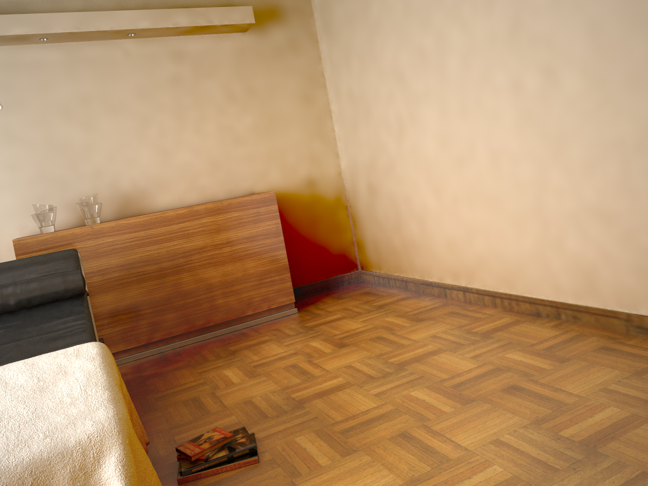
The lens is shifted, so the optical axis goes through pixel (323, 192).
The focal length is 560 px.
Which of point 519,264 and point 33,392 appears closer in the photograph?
point 33,392

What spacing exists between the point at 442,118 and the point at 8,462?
2763mm

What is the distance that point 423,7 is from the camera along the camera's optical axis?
3405mm

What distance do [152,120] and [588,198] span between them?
2.95 meters

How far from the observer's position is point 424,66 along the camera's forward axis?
350 centimetres

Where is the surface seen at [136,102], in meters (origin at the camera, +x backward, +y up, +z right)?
(-4.05, 0.65, -1.36)

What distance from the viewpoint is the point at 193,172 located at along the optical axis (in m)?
4.20

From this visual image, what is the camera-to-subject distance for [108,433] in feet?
5.10

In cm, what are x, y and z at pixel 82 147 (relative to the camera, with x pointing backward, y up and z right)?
(-388, 31, -168)

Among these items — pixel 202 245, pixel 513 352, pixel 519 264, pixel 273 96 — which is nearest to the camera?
pixel 513 352

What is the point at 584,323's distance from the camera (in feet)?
8.96

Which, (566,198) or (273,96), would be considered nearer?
(566,198)

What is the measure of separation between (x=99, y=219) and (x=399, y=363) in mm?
2167

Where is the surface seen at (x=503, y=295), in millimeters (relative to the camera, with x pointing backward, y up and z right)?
(-3213, -593, 1031)

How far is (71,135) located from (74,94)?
0.29 metres

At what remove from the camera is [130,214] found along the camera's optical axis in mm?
3995

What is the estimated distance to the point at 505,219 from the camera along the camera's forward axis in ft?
10.2

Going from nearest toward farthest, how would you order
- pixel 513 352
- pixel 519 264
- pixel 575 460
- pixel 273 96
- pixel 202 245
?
pixel 575 460 → pixel 513 352 → pixel 519 264 → pixel 202 245 → pixel 273 96

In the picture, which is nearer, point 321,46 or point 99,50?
point 99,50

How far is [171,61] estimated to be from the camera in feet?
13.7

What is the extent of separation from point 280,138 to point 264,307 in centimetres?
137

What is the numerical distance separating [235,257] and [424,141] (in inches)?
59.2

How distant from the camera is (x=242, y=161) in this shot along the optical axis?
4364mm
